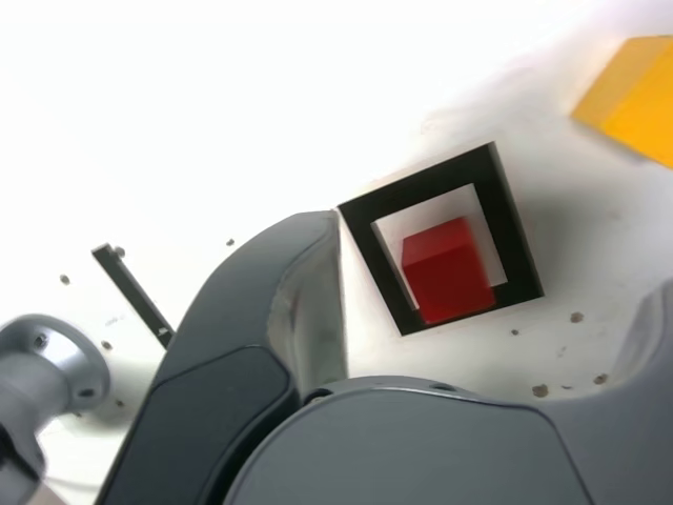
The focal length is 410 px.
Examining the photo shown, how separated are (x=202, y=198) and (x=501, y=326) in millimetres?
218

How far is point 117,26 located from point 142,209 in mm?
113

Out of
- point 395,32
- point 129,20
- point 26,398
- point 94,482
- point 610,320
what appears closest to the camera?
point 395,32

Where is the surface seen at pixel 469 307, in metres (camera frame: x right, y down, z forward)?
(0.076, 0.031, 0.230)

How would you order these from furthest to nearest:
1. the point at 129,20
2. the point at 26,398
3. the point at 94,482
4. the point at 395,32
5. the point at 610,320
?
the point at 94,482 → the point at 26,398 → the point at 610,320 → the point at 129,20 → the point at 395,32

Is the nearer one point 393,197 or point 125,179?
point 393,197

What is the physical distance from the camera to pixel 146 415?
6.8 centimetres

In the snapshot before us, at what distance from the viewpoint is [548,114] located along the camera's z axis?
8.42 inches

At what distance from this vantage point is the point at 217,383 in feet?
0.233

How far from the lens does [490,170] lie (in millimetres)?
232

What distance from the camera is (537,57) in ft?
0.668

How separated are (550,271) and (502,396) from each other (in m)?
0.106

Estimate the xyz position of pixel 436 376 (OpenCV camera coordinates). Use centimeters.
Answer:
(7.7, 9.1, 30.3)

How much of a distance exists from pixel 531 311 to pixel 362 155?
0.492 ft

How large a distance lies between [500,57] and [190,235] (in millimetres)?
219

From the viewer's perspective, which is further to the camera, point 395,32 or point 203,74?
point 203,74

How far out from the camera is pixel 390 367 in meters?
0.308

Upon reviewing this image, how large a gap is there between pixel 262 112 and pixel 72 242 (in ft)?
0.614

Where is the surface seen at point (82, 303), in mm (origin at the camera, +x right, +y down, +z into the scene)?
(-207, 42, 336)

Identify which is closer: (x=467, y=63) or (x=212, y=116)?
(x=467, y=63)

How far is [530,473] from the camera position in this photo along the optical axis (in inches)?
1.99

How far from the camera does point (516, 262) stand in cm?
25.3

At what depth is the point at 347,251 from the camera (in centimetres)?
27.2
